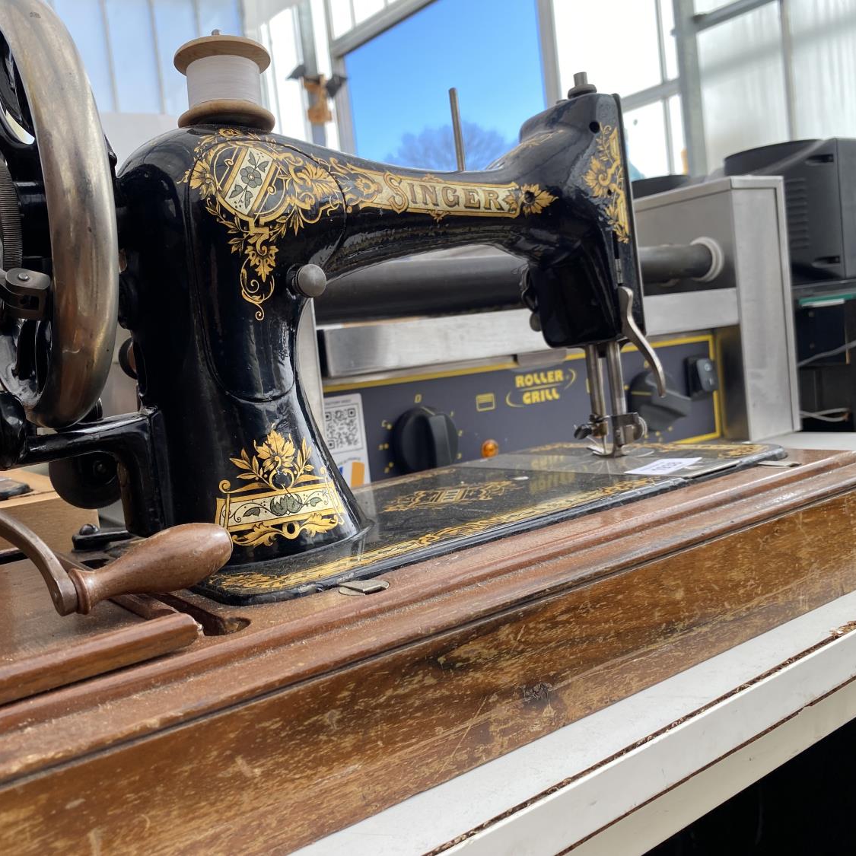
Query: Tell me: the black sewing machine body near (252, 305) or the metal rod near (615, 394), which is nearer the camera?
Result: the black sewing machine body
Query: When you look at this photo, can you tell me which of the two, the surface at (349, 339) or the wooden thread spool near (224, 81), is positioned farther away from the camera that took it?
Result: the surface at (349, 339)
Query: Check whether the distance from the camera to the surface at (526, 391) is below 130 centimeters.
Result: yes
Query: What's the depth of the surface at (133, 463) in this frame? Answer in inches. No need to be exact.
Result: ~20 inches
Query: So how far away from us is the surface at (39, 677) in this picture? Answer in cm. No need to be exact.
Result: ~40 centimeters
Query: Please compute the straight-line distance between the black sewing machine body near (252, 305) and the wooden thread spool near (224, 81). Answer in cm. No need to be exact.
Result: ~10 centimeters
